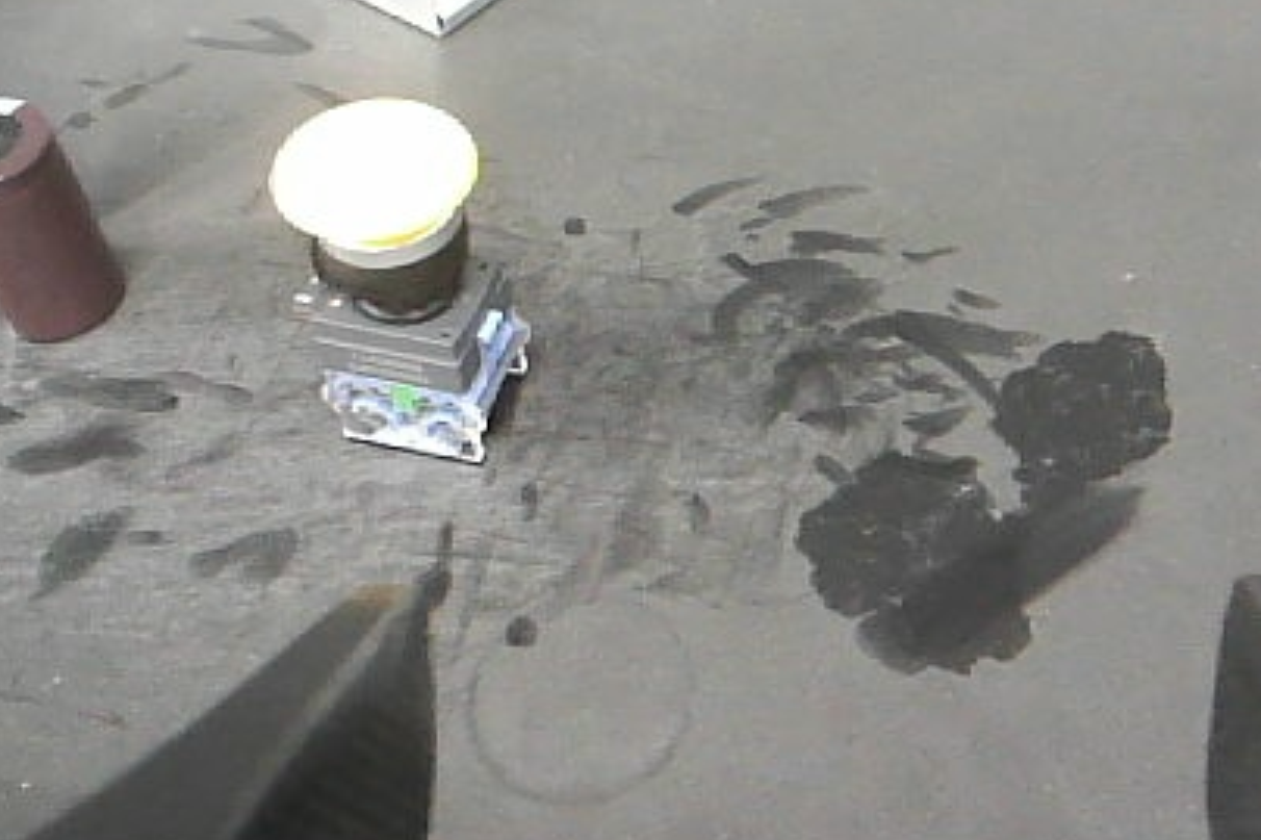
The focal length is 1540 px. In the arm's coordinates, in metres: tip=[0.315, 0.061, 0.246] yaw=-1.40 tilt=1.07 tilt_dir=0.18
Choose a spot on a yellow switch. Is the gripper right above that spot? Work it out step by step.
Yellow switch: pixel (385, 251)
Spot straight below the gripper: below the picture
Offset right in the picture ~ -0.083 m
Offset up in the picture ~ 0.145 m
Picture right, in the arm's axes = (cos(yaw), sin(yaw)) = (cos(-1.40), sin(-1.40)) = (0.170, -0.985)
Picture up, in the arm's axes = (-sin(yaw), cos(yaw)) = (0.985, 0.170)
Move = offset right * picture right + offset up * picture up = -0.083 * (0.170, -0.985) + 0.145 * (0.985, 0.170) = (0.129, 0.106) m
New position = tip + move = (0.315, 0.061) + (0.129, 0.106) = (0.444, 0.167) m
Length of the move = sqrt(0.129**2 + 0.106**2) = 0.167 m
Lined up (within 0.02 m)? 0.167 >= 0.02, so no
